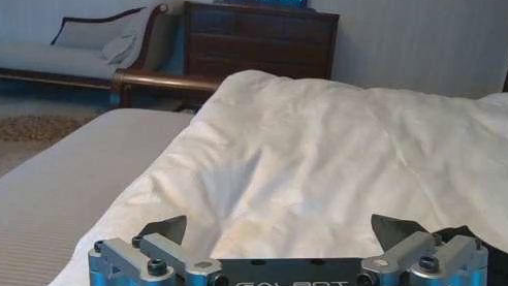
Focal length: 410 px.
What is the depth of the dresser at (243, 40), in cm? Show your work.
Actual size ≈ 112.6 cm
Opposite edges: (185, 39), (335, 44)
Apparent size = √((335 − 185)² + (44 − 39)²) = 150 px
Depth = focal length × actual size ÷ apparent size = 410 × 112.6 ÷ 150 = 307.8 cm
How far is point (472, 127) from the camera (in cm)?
114.3
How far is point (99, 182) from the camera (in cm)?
100.3
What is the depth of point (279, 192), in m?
0.665
